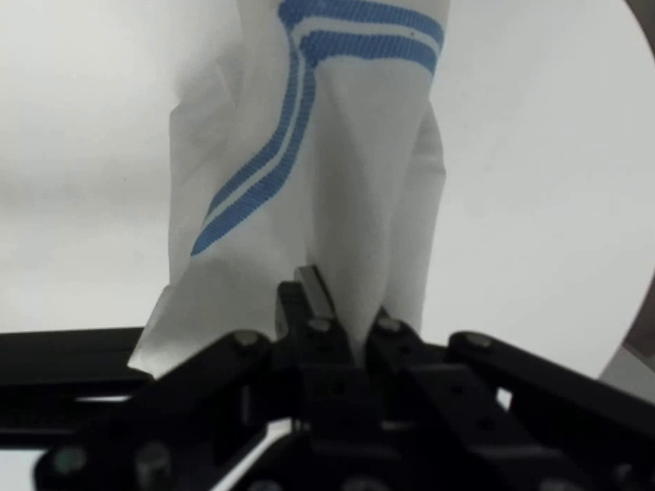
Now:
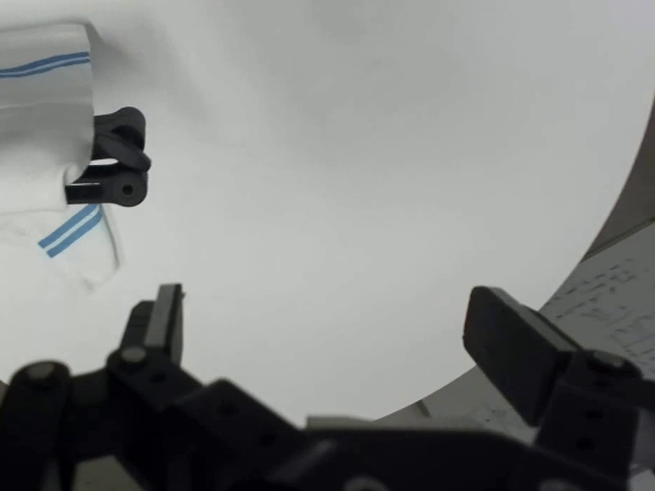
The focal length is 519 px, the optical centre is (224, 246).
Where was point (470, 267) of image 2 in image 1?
hidden
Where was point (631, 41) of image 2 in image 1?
[632, 250]
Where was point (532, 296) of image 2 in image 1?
hidden
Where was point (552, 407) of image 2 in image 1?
on the gripper
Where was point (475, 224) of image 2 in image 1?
hidden
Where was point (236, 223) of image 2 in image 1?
hidden
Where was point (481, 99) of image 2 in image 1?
[491, 283]
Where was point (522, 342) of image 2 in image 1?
on the gripper
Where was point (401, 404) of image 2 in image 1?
out of view
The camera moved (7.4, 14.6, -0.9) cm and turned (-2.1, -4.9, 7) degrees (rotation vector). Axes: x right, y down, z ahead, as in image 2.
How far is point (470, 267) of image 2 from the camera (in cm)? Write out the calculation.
Match in image 1: hidden, so can't triangulate
Depth ~ 70.6 cm
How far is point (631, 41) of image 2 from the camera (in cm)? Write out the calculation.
Match in image 1: (632, 250)
Lens distortion: small
Corrected for the turn = (632, 250) rotated by (2.1, 4.9, -7) degrees = (706, 174)
Disparity in y = 174 - 41 = 133 px
Pixels from centre = 174 - 246 = -72 px
Depth = (focal length * move down - pixels from centre * move ahead) / disparity = (519 * 14.6 - (-72) * (-0.9)) / 133 = (7577.4 - 64.8) / 133 = 7512.6 / 133 = 56.5 cm
